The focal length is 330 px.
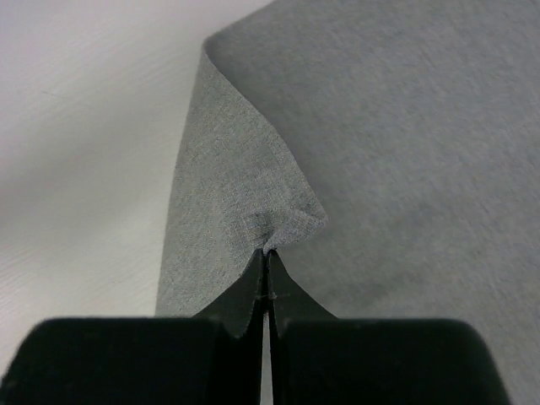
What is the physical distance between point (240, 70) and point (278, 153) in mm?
72

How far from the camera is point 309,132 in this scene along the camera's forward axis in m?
0.256

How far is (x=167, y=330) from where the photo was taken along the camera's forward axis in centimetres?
4.2

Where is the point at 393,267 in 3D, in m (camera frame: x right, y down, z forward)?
(0.098, 0.051, 0.258)

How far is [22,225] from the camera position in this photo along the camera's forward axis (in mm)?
261

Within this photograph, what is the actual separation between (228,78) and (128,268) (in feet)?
0.554

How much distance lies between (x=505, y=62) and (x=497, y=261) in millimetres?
156

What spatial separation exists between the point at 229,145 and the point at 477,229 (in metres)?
0.204

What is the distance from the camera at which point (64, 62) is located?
0.257 m

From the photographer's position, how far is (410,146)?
0.839ft

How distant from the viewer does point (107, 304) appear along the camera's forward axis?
26.2 centimetres

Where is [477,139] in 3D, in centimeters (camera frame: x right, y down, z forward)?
(16.3, -5.0, 25.5)

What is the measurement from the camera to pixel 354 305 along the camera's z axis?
0.851 ft

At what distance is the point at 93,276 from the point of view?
26.1 cm

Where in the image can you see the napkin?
(278,221)
